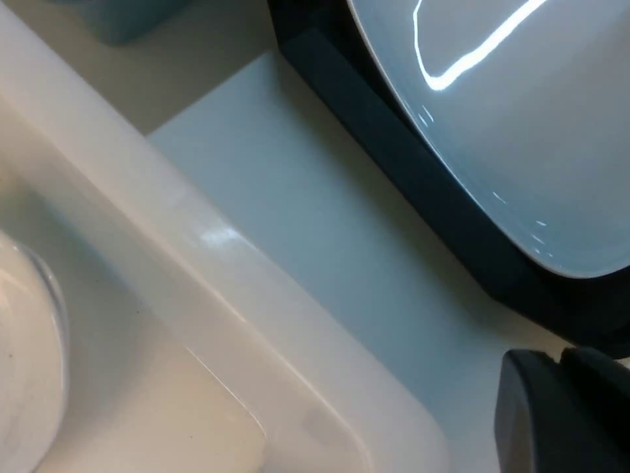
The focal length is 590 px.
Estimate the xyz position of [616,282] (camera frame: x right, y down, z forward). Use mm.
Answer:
(161, 24, 316)

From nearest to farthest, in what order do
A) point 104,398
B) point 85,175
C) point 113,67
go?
point 85,175, point 104,398, point 113,67

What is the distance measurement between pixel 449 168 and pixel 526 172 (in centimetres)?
5.1

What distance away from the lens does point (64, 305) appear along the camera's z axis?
287 mm

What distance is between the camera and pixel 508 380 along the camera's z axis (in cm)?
11.2

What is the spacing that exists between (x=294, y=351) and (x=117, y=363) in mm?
159

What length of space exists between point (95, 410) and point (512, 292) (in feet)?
0.692

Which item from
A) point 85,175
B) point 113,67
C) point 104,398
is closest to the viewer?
point 85,175

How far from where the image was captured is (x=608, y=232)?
328 millimetres

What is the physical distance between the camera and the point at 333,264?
1.028ft

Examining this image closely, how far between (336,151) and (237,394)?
0.142m

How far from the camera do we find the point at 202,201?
0.166 metres

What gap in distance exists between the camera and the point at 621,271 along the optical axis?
319 mm

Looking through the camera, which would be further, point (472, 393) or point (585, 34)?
point (585, 34)

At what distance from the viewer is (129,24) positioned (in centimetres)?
33.2

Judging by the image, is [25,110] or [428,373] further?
[428,373]

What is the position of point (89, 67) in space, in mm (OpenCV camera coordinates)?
(-124, -93, 331)

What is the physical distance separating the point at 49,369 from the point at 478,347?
8.34 inches

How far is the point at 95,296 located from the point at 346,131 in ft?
0.529

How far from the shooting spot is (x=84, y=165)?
0.541 feet

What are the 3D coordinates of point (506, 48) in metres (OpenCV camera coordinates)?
(0.116, -0.114, 0.361)

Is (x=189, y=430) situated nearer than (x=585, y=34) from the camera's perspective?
Yes

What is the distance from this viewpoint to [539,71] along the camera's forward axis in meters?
0.359
